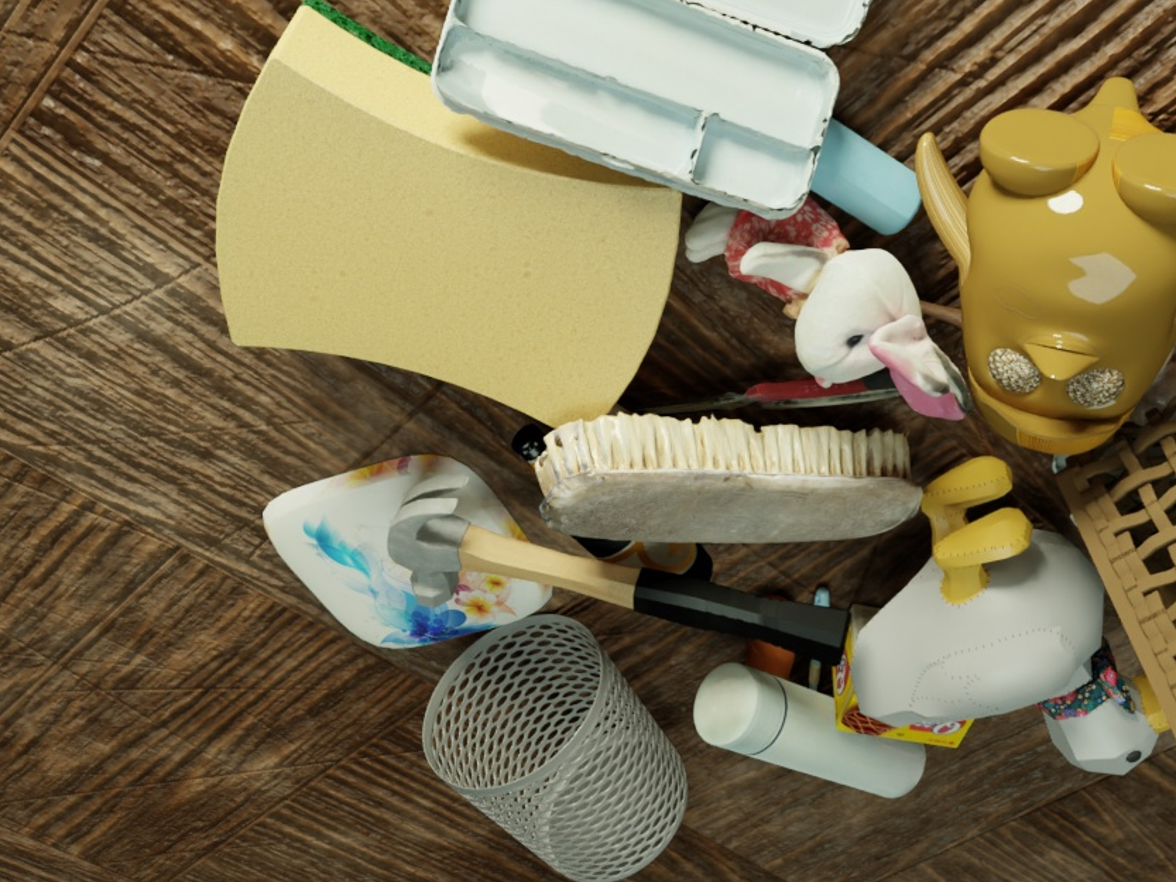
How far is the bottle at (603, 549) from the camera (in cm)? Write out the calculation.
Edges: (514, 433), (707, 580)
Real size parallel to the image plane ≈ 17.4 cm
Size in the image = √((707 - 514)² + (580 - 433)²) = 243 px
Focal length ≈ 1300 px
Distance from the camera = focal length · real size / size in the image = 1300 · 17.4 / 243 = 93.1 cm
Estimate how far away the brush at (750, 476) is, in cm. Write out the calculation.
Edges: (535, 474), (921, 491)
Real size parallel to the image plane ≈ 25.4 cm
Size in the image = √((921 - 535)² + (491 - 474)²) = 386 px
Distance from the camera = focal length · real size / size in the image = 1300 · 25.4 / 386 = 85.5 cm
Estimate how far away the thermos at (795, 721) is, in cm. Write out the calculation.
Edges: (697, 695), (924, 770)
Real size parallel to the image plane ≈ 19.5 cm
Size in the image = √((924 - 697)² + (770 - 695)²) = 239 px
Distance from the camera = focal length · real size / size in the image = 1300 · 19.5 / 239 = 106.1 cm
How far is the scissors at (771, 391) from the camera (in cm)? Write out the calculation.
Edges: (642, 411), (895, 386)
Real size parallel to the image plane ≈ 16.9 cm
Size in the image = √((895 - 642)² + (411 - 386)²) = 254 px
Distance from the camera = focal length · real size / size in the image = 1300 · 16.9 / 254 = 86.5 cm
